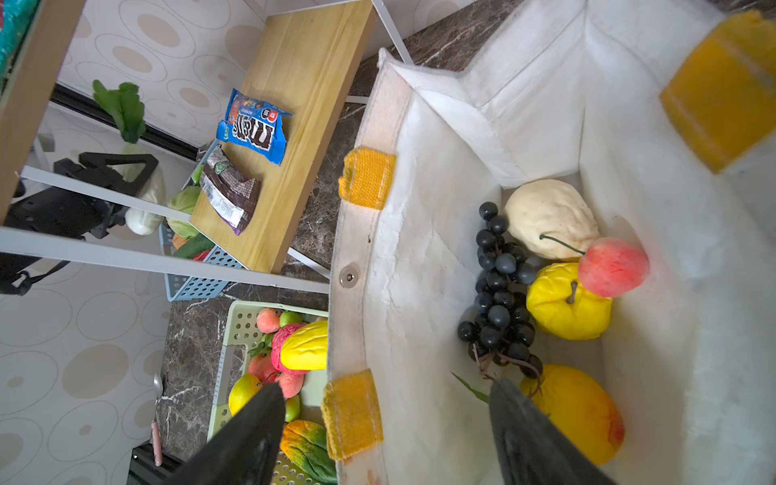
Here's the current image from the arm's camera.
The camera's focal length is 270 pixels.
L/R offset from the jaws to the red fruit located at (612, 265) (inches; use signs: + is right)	6.2
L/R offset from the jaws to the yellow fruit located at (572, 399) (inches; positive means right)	5.7
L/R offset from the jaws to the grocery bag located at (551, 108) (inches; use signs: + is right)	4.8
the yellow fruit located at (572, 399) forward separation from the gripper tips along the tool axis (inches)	2.8
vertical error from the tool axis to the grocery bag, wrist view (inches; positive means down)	-3.1
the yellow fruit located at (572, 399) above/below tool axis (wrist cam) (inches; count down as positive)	4.3
